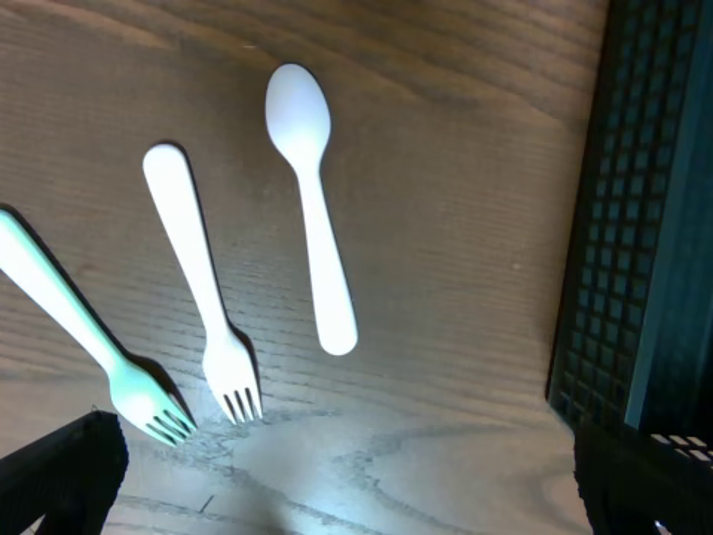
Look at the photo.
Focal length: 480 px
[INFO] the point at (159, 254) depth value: 26.0 cm.
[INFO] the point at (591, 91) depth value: 28.3 cm.
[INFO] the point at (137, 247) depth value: 25.8 cm.
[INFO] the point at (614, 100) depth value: 26.4 cm.
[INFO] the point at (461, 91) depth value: 27.2 cm.
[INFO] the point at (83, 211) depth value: 25.2 cm.
